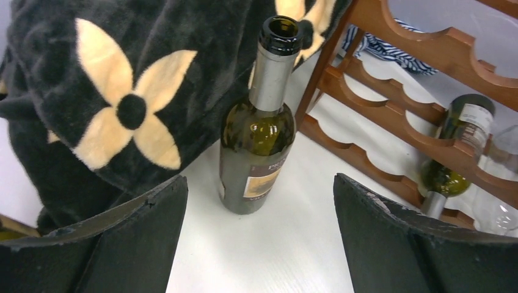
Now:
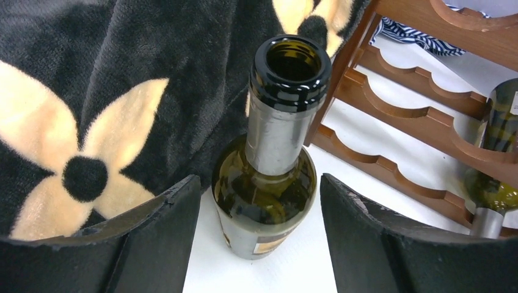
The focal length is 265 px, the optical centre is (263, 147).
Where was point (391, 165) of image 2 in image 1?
[361, 151]
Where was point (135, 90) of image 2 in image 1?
[174, 54]
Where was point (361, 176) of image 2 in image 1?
[337, 160]
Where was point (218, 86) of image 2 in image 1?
[231, 61]
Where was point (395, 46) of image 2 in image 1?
[376, 62]
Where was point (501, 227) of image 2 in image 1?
[443, 208]
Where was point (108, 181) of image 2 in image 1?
[145, 118]
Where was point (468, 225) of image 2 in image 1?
[418, 205]
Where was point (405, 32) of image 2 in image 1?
[386, 51]
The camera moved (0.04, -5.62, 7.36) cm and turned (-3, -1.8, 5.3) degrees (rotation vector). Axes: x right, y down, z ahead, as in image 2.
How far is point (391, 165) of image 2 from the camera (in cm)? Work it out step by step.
Match in image 1: (361, 151)
Lens distortion: small
Corrected for the turn = (361, 151) rotated by (3, 1.8, -5.3) degrees = (370, 128)
Shift in y = 128 - 165 = -37 px
Pixels from centre = 128 - 147 = -19 px
Depth = (focal length * move down - pixels from centre * move ahead) / shift = (265 * (-5.62) - (-19) * 7.36) / (-37) = (-1489.3 - (-139.84)) / (-37) = -1349.46 / (-37) = 36.5 cm
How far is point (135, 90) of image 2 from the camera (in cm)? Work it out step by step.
Match in image 1: (174, 54)
Lens distortion: small
Corrected for the turn = (174, 54) rotated by (3, 1.8, -5.3) degrees = (173, 48)
Shift in y = 48 - 90 = -42 px
Pixels from centre = 48 - 147 = -99 px
Depth = (focal length * move down - pixels from centre * move ahead) / shift = (265 * (-5.62) - (-99) * 7.36) / (-42) = (-1489.3 - (-728.64)) / (-42) = -760.66 / (-42) = 18.1 cm
